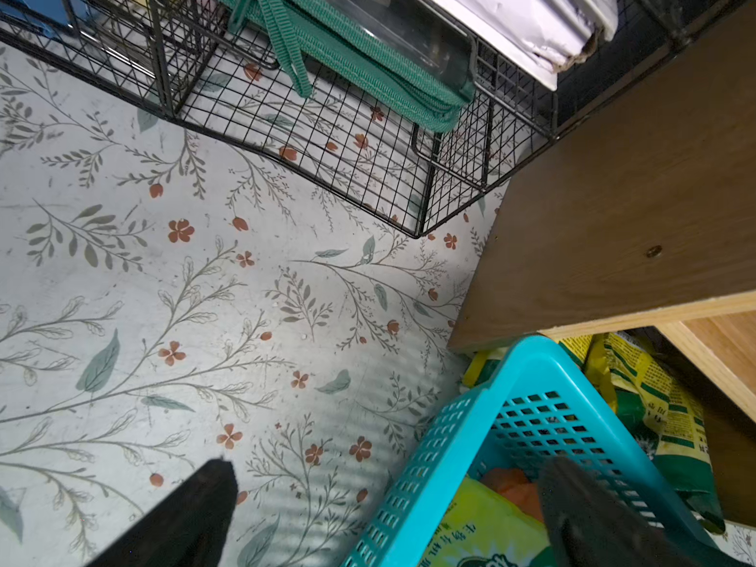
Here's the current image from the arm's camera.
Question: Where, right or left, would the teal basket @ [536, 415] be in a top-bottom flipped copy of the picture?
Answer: Right.

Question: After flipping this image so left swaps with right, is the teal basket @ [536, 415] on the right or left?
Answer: Left.

